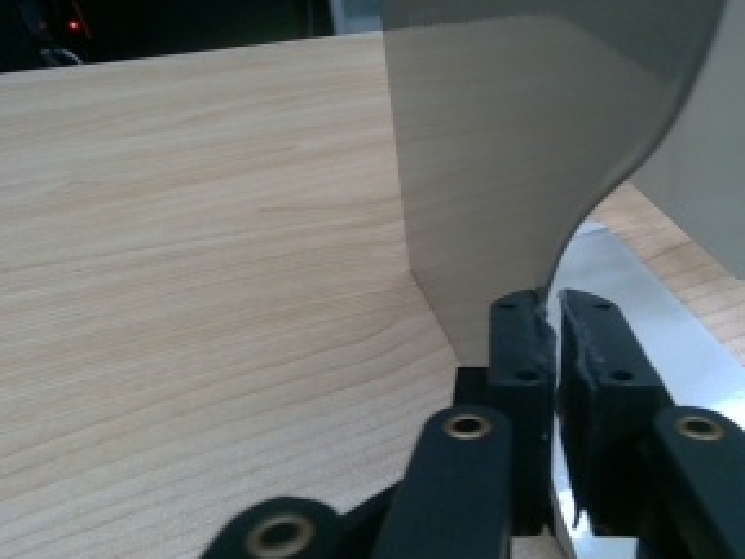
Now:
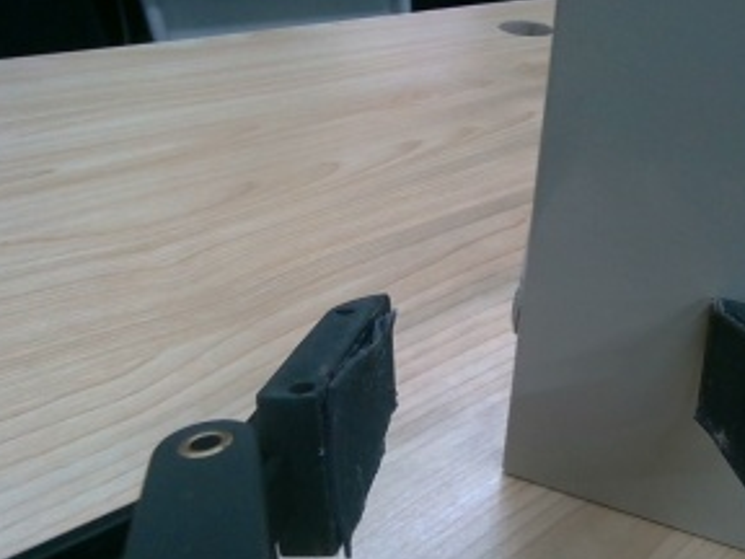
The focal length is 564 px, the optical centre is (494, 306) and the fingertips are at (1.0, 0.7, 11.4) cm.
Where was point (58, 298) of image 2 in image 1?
[307, 263]
